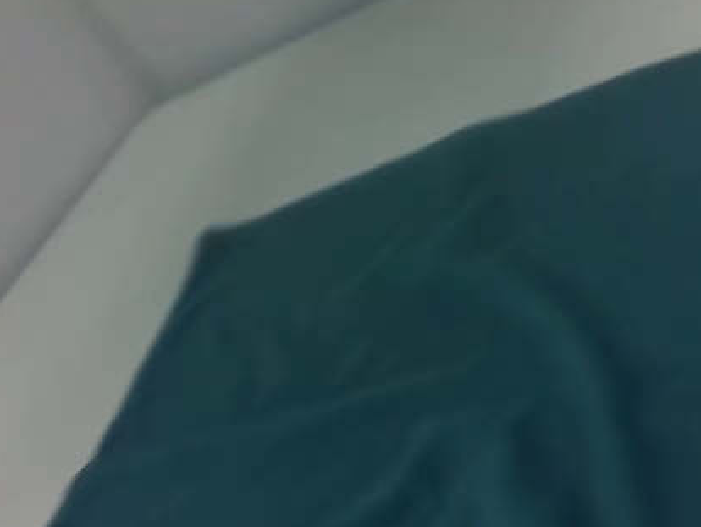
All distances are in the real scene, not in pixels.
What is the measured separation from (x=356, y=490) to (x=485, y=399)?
0.238 feet

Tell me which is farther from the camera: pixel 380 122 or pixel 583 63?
pixel 380 122

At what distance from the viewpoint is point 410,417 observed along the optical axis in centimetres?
48.5

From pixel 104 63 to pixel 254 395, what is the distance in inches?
27.72

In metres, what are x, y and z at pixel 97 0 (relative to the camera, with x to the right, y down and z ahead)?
(-0.280, -0.290, 1.160)

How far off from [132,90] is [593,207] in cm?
79.3

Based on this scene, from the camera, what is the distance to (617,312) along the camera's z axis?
457 mm

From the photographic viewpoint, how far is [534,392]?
44.8 cm

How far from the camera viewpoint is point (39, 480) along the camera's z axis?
66.7cm

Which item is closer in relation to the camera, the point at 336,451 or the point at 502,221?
the point at 336,451

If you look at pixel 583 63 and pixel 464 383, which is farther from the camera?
pixel 583 63

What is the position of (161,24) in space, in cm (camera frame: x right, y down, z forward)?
(-20.8, -26.3, 114.9)

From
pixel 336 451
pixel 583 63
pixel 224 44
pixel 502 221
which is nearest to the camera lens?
pixel 336 451

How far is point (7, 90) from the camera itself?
108.1 centimetres

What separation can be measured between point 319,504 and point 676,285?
0.189 metres

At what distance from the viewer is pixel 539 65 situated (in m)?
0.700

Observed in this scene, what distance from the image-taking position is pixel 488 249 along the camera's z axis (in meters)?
0.558

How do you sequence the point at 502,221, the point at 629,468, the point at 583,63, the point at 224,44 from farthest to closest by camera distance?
the point at 224,44 > the point at 583,63 > the point at 502,221 > the point at 629,468

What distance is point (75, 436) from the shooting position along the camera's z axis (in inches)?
27.03

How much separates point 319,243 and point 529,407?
0.894 feet

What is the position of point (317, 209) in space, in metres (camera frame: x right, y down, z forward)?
(-0.023, -0.038, 0.729)

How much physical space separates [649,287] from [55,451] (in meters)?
0.420

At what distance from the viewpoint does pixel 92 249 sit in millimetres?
960
